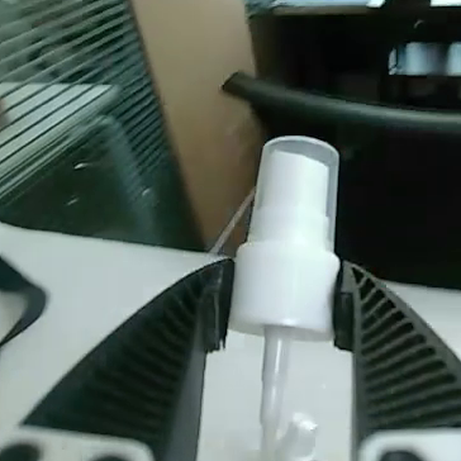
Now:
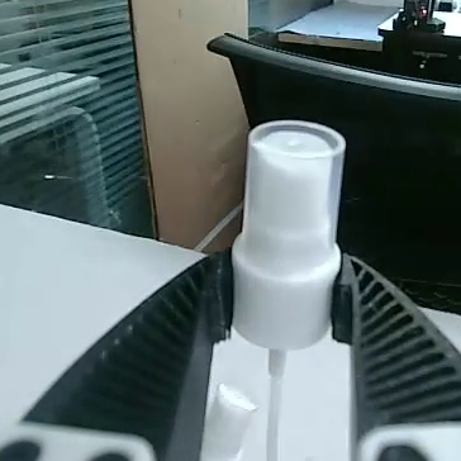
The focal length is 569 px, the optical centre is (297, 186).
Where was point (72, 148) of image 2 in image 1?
[106, 155]
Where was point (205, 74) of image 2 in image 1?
[213, 62]
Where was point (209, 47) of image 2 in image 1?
[224, 87]
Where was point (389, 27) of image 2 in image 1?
[380, 1]
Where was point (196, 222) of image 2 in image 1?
[225, 202]
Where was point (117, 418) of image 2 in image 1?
on the gripper
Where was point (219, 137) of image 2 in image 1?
[234, 120]
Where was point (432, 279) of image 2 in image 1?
[442, 249]
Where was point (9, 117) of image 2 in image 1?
[48, 142]
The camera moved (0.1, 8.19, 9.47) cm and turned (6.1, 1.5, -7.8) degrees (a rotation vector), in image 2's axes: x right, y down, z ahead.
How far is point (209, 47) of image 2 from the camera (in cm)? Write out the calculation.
In image 1: (224, 87)
Lens distortion: small
With the camera's turn undone = (224, 87) rotated by (-6.1, -1.5, 7.8) degrees = (220, 138)
Shift in y = 138 - 47 = 91 px
Pixels from centre = 138 - 186 = -48 px
Depth = (focal length · move down - pixels from centre · move ahead) / shift = (569 · 8.19 - (-48) · 9.47) / 91 = (4660.11 - (-454.56)) / 91 = 5114.67 / 91 = 56.2 cm
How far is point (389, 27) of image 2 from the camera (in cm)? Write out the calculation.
In image 1: (380, 1)
Lens distortion: small
With the camera's turn undone = (380, 1) rotated by (-6.1, -1.5, 7.8) degrees = (382, 78)
Shift in y = 78 - 27 = 51 px
Pixels from centre = 78 - 186 = -108 px
Depth = (focal length · move down - pixels from centre · move ahead) / shift = (569 · 8.19 - (-108) · 9.47) / 51 = (4660.11 - (-1022.76)) / 51 = 5682.87 / 51 = 111.4 cm
